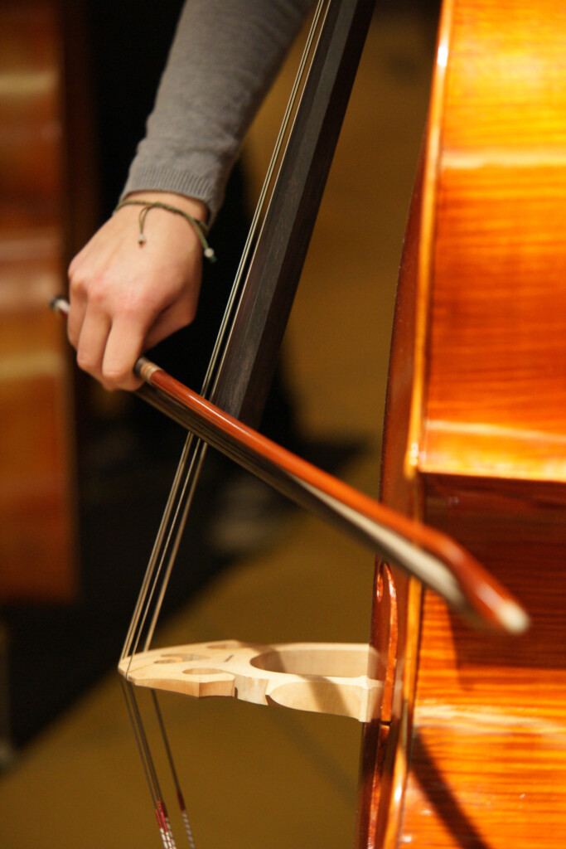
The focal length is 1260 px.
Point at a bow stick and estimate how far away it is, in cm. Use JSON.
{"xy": [337, 502], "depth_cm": 82.6}
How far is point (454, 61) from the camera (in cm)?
91.9
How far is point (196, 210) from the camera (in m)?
1.236
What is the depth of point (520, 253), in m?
0.920
